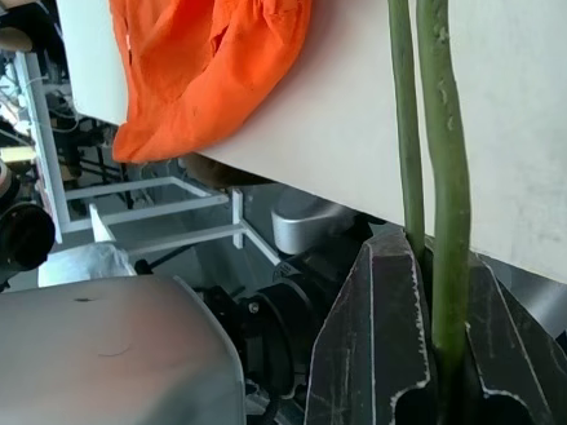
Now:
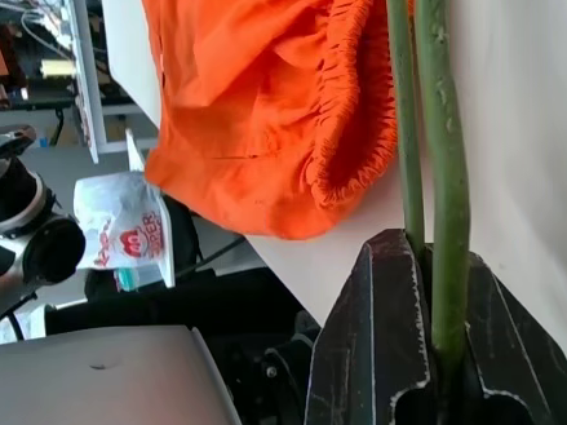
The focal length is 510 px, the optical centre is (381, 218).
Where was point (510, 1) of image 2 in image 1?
out of view
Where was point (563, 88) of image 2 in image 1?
out of view
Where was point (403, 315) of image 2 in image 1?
on the gripper
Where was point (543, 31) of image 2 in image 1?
out of view
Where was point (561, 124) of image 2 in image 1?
out of view
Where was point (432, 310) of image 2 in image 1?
on the gripper
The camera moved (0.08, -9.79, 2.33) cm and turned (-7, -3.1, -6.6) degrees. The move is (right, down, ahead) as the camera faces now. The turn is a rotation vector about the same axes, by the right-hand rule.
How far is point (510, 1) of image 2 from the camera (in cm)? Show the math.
Match in image 1: out of view, so can't triangulate
Depth: about 11.1 cm
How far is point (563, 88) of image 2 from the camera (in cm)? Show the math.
Match in image 1: out of view, so can't triangulate
Depth: about 10.5 cm
